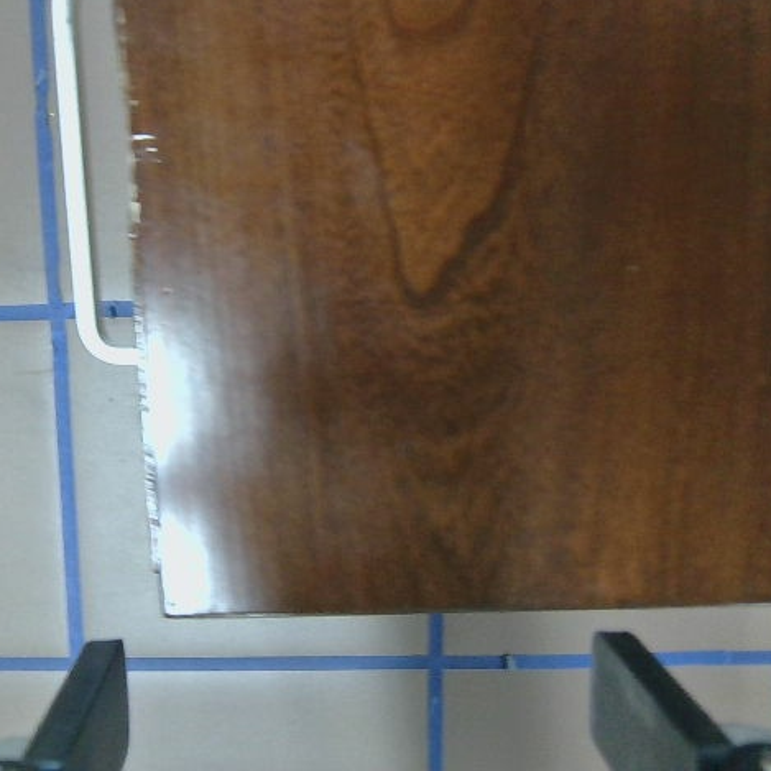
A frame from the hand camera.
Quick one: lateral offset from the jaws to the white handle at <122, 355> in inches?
3.5 inches to the left
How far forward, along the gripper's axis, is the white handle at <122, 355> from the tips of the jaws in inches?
Approx. 6.9 inches
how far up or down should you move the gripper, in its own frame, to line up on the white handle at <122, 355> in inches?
1.9 inches up
